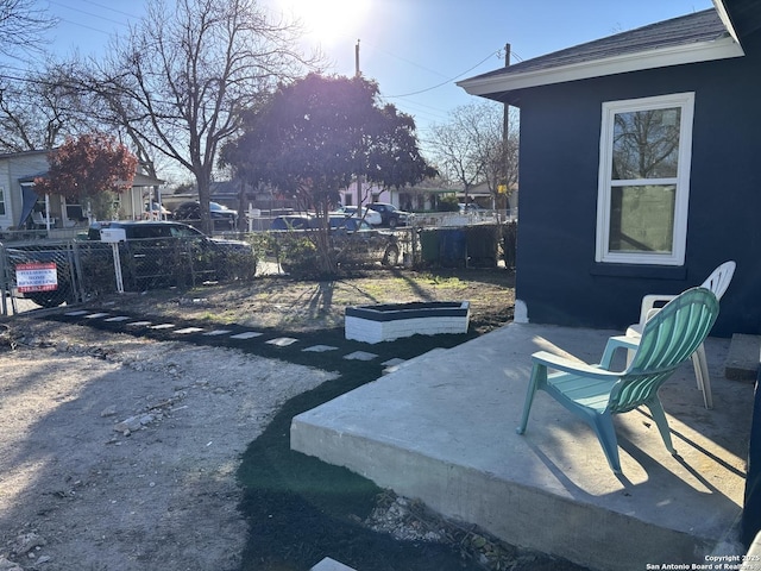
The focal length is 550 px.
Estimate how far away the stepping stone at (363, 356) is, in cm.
579.9
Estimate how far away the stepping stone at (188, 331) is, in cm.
750.2
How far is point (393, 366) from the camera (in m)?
5.344
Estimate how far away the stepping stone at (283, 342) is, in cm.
668.9
